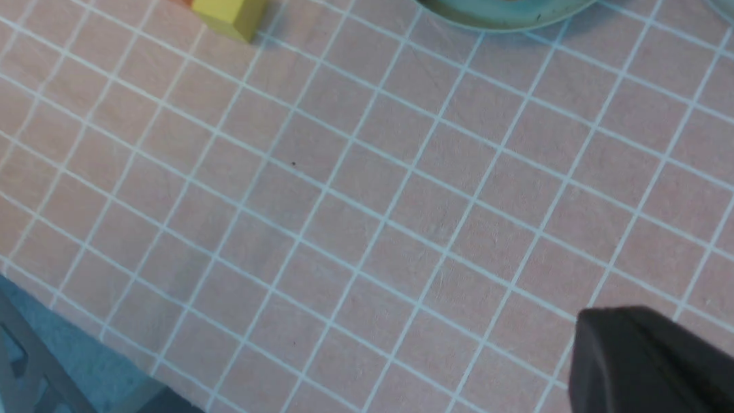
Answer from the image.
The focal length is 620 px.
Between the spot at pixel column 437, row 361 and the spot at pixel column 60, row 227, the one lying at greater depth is the spot at pixel column 60, row 227.
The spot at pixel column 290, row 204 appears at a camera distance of 441 mm.
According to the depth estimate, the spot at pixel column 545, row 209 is 409 mm from the camera.
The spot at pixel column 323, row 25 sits 456 mm from the camera.
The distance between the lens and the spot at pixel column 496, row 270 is 410 mm.
